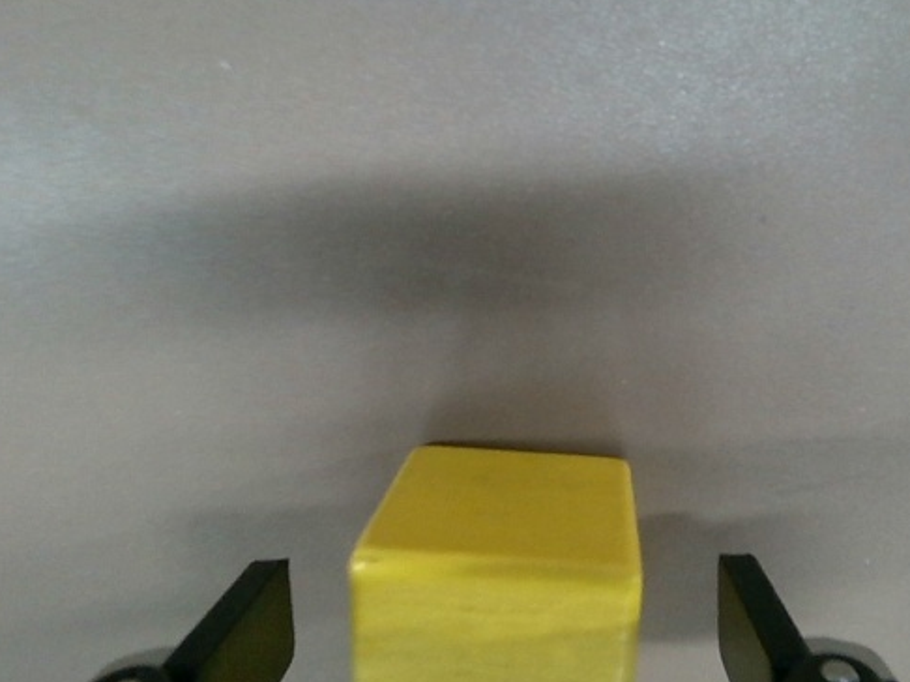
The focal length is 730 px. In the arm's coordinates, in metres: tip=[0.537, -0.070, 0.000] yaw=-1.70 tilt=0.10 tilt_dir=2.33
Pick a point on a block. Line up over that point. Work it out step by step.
Block: at (495, 613)
Where the gripper would land: (505, 570)
Offset right in the picture ≈ 0.003 m
Offset up in the picture ≈ 0.011 m (as if seen from straight overhead; perspective puts the point's pixel below the landing spot)
Picture right, in the arm's axes = (cos(yaw), sin(yaw)) = (cos(-1.70), sin(-1.70)) = (-0.129, -0.992)
Picture up, in the arm's axes = (-sin(yaw), cos(yaw)) = (0.992, -0.129)
Move = offset right * picture right + offset up * picture up = 0.003 * (-0.129, -0.992) + 0.011 * (0.992, -0.129) = (0.011, -0.004) m
Target = tip + move = (0.537, -0.070) + (0.011, -0.004) = (0.548, -0.074) m
Length of the move = sqrt(0.011^2 + (-0.004)^2) = 0.012 m
Already lined up (within 0.02 m)? 0.012 < 0.02, so yes
